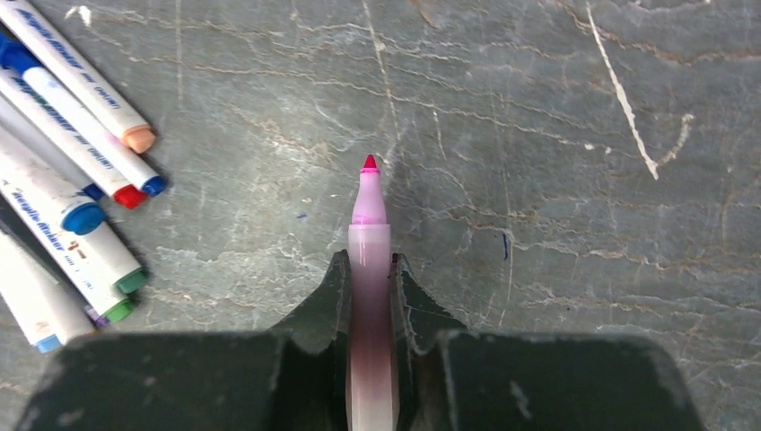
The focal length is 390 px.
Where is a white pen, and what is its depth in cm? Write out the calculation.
Pixel: (22, 18)
Opposite edges: (64, 84), (86, 62)
Span in the image = √((86 − 64)² + (84 − 62)²) = 31 px
Real span ≈ 1.3 cm
Depth = focal length × real span ÷ span in the image = 390 × 1.3 ÷ 31 = 16.4 cm
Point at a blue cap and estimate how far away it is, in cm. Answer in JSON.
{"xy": [85, 217], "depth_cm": 15.9}
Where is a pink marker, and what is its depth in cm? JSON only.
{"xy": [371, 403], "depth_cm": 12.4}
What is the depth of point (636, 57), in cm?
13.9
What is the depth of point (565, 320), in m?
0.161
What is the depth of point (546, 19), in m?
0.140
